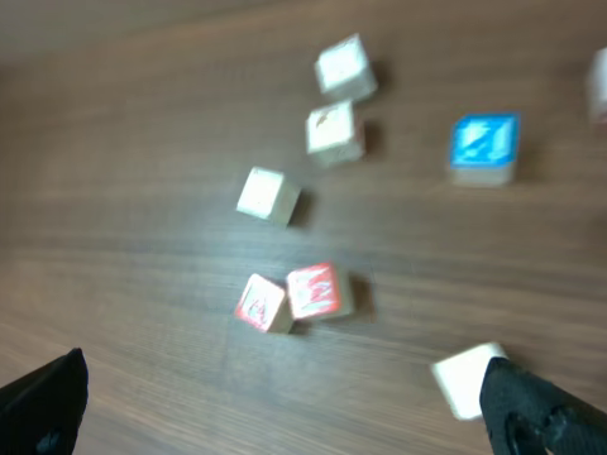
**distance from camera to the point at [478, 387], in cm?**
about 20.5 cm

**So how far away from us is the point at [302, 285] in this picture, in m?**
about 0.258 m

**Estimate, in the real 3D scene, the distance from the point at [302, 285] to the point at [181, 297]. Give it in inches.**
about 4.9 in

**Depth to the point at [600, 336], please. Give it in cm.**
about 21.6 cm

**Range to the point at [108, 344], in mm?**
about 352 mm

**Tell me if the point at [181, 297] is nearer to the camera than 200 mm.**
no

